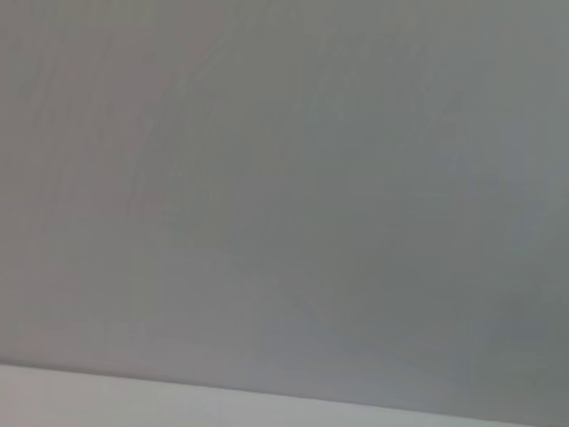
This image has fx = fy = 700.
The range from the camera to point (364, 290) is 415 mm.
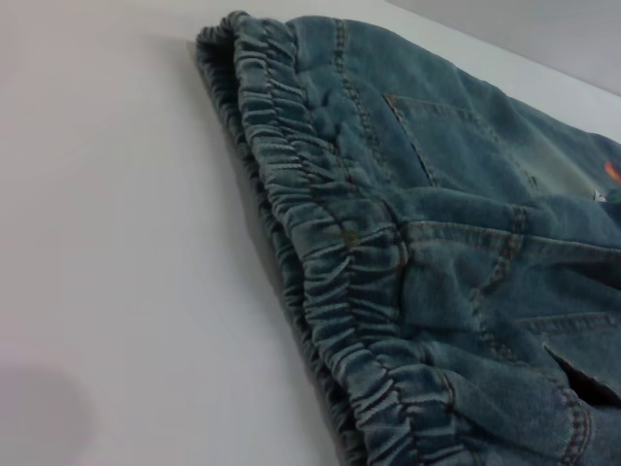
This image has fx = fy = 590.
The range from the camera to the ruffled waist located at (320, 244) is 285 mm.
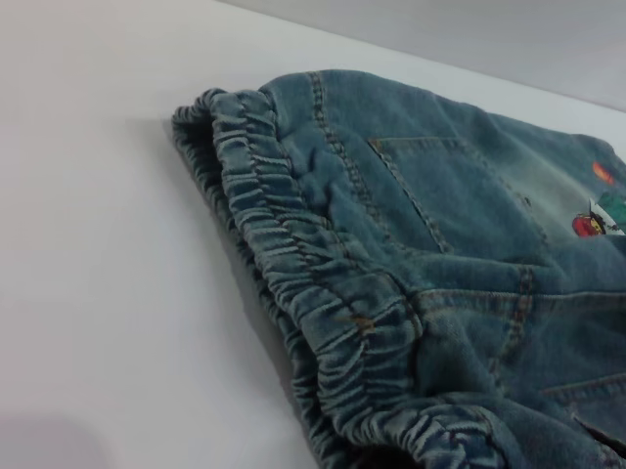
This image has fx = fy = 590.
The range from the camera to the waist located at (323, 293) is 293 mm.
